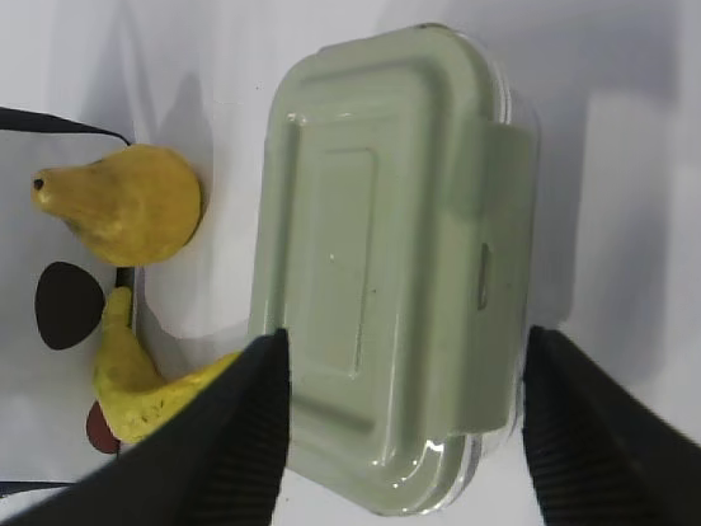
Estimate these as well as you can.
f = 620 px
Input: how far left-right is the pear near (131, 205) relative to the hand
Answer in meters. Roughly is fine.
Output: 0.14 meters left
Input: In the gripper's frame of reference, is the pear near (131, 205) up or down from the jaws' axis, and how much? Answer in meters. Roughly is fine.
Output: 0.05 meters down
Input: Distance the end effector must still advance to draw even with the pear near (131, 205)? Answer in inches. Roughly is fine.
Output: 8 inches
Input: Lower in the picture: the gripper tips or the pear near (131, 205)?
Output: the gripper tips
